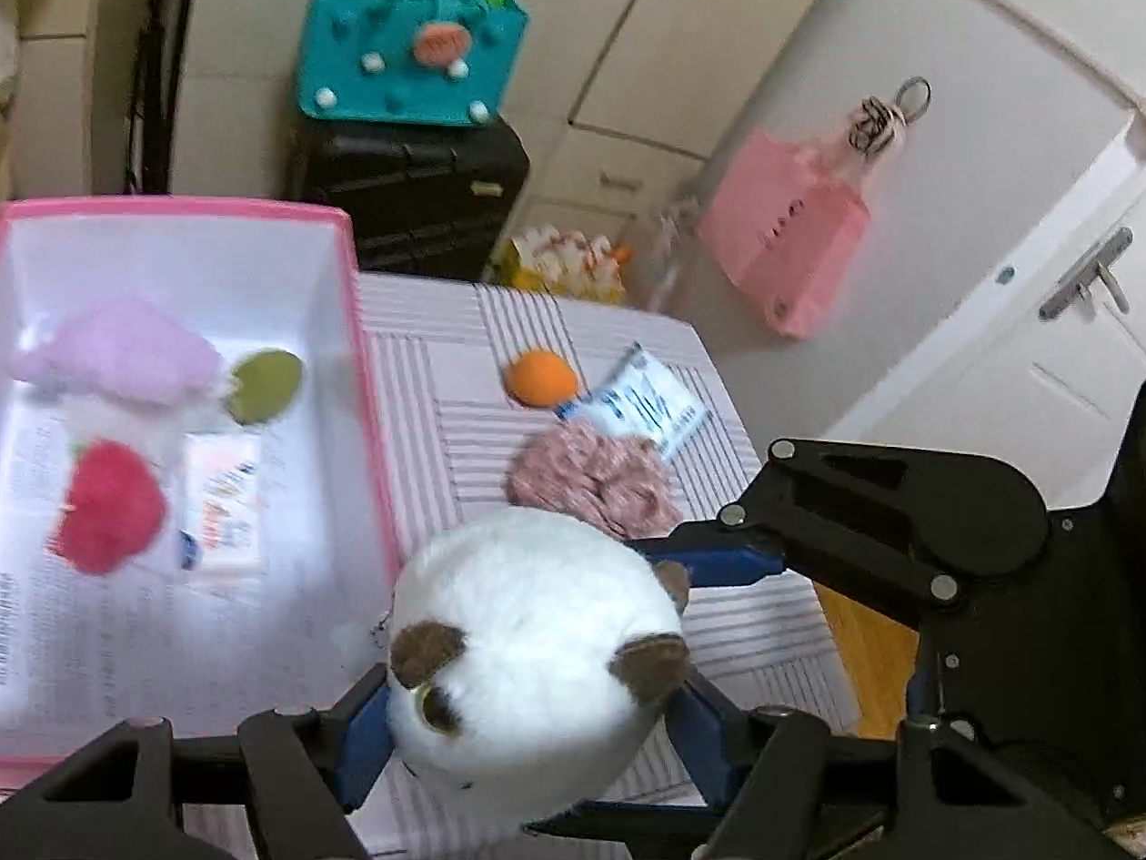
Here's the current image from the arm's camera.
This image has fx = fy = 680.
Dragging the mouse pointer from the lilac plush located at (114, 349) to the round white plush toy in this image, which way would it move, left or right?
right
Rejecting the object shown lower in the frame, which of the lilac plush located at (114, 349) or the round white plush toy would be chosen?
the lilac plush
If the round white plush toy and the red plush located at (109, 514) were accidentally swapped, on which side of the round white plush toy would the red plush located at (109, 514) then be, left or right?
right
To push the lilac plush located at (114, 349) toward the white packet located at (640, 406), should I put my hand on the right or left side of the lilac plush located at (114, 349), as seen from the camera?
left
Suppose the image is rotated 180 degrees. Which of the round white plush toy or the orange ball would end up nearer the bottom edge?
the orange ball
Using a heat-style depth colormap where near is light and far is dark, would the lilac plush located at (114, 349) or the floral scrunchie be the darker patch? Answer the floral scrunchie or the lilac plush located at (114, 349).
the floral scrunchie
